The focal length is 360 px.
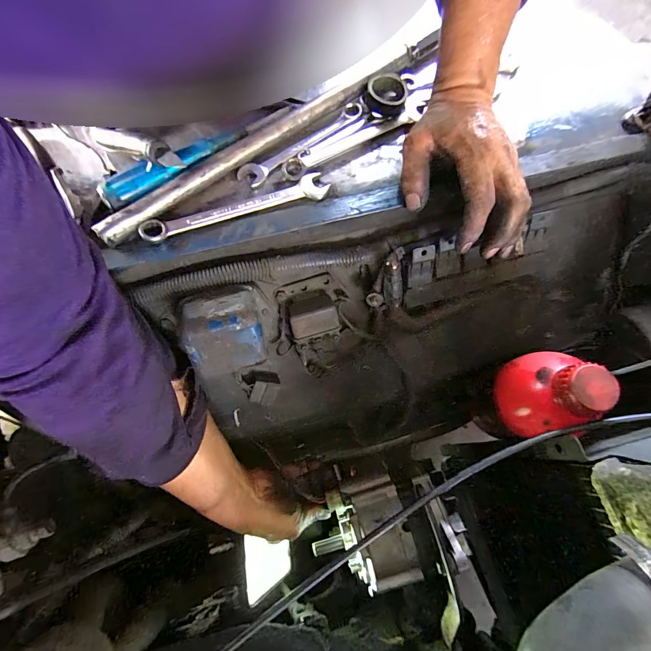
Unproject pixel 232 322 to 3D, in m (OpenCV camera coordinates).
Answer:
(-0.073, -0.002, 0.287)

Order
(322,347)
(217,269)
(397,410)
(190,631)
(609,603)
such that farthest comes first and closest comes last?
(190,631) > (397,410) > (322,347) > (217,269) > (609,603)

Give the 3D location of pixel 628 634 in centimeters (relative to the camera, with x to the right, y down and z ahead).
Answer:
(17.5, 17.9, 21.1)

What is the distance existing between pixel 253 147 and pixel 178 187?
7.9cm

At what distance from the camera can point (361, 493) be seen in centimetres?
43.9

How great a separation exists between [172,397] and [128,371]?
46 millimetres

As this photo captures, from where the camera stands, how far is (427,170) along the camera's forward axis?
1.052 feet

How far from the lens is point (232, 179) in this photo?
34.6 cm

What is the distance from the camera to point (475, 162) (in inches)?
11.57

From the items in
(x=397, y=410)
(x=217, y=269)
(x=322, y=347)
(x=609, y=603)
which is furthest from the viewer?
(x=397, y=410)

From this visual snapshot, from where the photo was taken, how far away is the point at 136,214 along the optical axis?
12.14 inches

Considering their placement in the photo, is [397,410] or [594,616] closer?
[594,616]

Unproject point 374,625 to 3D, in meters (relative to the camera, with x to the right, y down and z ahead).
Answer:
(0.061, 0.372, 0.452)

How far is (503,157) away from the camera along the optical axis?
0.304 m

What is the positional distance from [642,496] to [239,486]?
344 millimetres

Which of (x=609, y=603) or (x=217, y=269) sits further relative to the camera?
(x=217, y=269)

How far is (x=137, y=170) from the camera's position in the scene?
1.019 feet

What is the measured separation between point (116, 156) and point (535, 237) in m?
0.415

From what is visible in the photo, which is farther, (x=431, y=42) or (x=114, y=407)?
(x=431, y=42)

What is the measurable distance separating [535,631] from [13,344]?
0.375 meters

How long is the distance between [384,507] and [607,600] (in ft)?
0.749

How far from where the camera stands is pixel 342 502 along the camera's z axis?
0.452 metres

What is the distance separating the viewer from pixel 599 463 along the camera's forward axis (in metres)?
0.295
